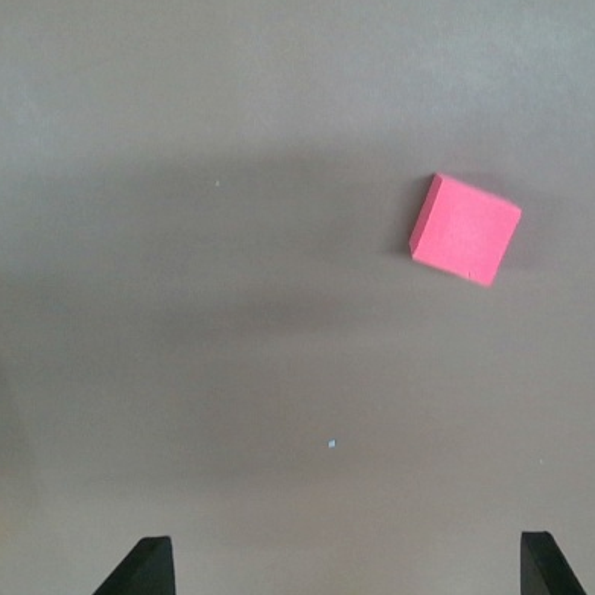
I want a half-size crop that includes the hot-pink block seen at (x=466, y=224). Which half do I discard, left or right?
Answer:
left
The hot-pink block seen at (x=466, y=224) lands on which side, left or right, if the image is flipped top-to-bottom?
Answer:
right
